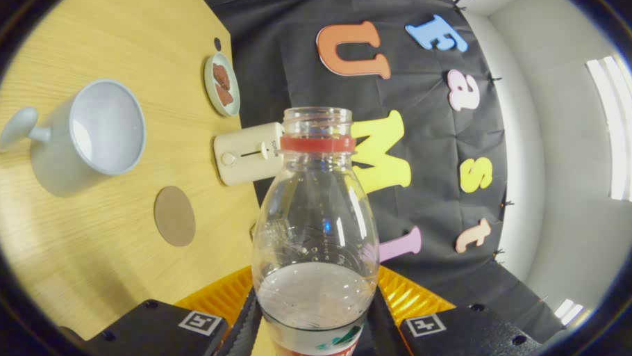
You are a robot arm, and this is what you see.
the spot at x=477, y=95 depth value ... 37.0 inches
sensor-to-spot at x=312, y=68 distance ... 30.6 inches
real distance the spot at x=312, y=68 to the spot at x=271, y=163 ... 22.0 inches
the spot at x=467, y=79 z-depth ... 36.0 inches
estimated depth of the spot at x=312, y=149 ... 3.2 inches
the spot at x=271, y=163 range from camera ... 17.7 inches
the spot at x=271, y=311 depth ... 3.3 inches
